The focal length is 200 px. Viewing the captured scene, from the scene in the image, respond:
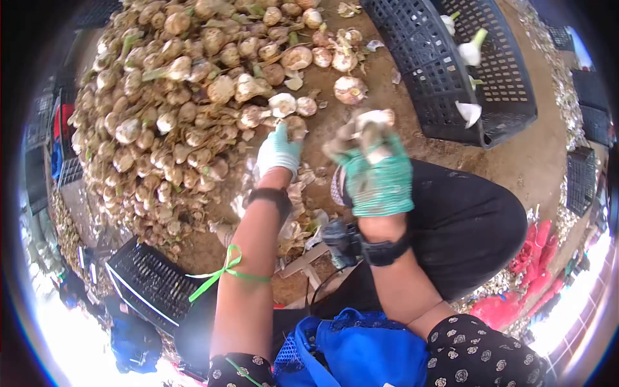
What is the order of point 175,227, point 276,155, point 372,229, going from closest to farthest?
point 372,229
point 276,155
point 175,227

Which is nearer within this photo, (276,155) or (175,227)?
(276,155)

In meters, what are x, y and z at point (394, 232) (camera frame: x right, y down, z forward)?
(0.079, 0.041, 0.198)

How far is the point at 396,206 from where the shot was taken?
187mm

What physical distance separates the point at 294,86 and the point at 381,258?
1.329 ft

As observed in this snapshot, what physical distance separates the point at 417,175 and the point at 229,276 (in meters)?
0.303

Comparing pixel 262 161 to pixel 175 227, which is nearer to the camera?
pixel 262 161

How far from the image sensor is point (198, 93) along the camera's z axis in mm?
313

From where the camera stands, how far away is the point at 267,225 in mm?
269

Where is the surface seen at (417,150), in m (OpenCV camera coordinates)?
(0.266, -0.117, 0.493)

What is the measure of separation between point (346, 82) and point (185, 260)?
0.784 meters

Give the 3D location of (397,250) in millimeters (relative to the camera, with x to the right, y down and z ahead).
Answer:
(83, 62, 197)

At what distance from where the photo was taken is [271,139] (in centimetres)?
33.3

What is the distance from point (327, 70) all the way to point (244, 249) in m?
0.423

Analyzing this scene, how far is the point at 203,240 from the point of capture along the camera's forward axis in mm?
561

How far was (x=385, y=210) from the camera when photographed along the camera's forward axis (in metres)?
0.190

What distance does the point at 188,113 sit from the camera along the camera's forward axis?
313 millimetres

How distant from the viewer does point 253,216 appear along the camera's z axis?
0.868 ft

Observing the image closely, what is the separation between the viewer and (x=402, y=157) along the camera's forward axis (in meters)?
0.201

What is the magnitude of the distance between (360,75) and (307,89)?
0.137 m

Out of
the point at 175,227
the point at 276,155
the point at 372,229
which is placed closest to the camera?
the point at 372,229

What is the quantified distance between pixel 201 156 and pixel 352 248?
1.152 feet

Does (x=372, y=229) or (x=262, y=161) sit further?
(x=262, y=161)
